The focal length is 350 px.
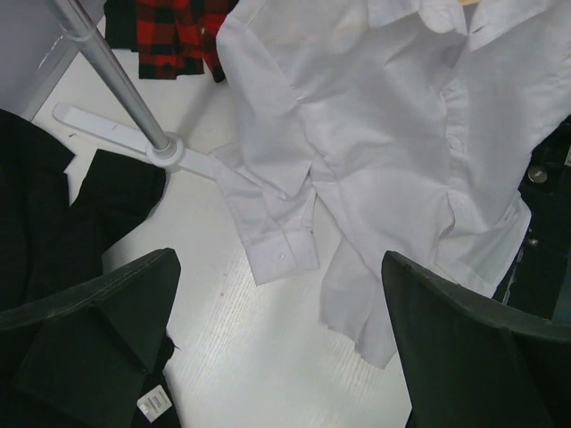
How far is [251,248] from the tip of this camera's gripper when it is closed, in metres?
0.36

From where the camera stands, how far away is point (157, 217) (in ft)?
1.70

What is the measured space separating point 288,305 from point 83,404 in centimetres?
41.7

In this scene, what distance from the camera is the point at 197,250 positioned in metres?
0.51

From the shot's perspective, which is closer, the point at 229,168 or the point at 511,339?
the point at 511,339

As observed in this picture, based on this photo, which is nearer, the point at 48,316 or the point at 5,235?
the point at 48,316

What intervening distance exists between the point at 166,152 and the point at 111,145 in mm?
109

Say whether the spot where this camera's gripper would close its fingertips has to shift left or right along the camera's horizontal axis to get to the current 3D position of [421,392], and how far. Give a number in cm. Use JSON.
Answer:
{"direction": "right", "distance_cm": 4.6}

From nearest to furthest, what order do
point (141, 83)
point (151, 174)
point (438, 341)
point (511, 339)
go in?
point (511, 339)
point (438, 341)
point (151, 174)
point (141, 83)

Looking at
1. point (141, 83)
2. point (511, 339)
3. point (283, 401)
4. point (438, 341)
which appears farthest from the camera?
point (141, 83)

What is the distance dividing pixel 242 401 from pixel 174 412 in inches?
3.45

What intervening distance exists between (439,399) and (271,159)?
40.3cm

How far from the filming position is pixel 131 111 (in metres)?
0.40

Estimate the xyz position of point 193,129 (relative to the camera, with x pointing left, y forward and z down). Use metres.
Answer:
(0.151, 0.545, -0.137)

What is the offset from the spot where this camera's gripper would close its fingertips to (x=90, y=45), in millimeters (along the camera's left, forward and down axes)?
(166, 147, -164)

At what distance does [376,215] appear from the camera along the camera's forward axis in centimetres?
47.2

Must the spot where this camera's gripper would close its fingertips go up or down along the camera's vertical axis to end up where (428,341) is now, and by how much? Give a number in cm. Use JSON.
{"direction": "down", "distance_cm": 2.0}

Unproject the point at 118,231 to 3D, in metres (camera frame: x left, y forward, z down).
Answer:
(0.247, 0.501, 0.020)

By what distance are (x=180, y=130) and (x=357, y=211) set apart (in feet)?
0.98

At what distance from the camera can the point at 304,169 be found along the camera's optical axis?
488mm

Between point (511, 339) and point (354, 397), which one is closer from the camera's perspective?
point (511, 339)

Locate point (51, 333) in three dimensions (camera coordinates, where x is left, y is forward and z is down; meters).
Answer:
(0.051, 0.074, 0.025)

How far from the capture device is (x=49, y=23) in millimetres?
552

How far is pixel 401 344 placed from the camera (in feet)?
0.41

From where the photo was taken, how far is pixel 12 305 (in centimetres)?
45.6

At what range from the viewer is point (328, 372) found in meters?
0.48

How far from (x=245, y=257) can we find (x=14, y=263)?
0.31 meters
